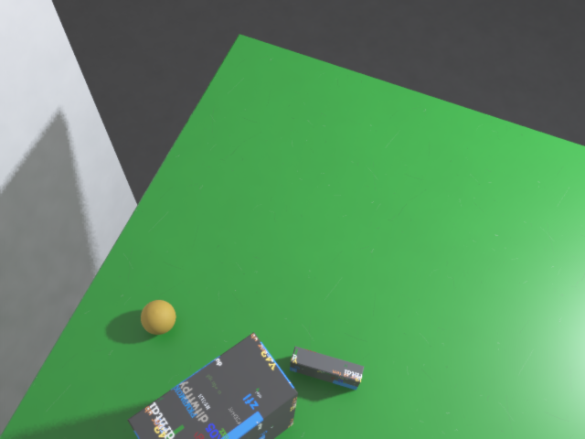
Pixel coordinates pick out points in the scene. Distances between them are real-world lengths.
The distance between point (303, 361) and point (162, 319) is 13 centimeters.
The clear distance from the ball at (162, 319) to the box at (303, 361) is 11 centimeters.
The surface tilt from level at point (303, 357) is 0 degrees.
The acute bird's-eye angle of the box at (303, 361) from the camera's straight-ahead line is 77 degrees.
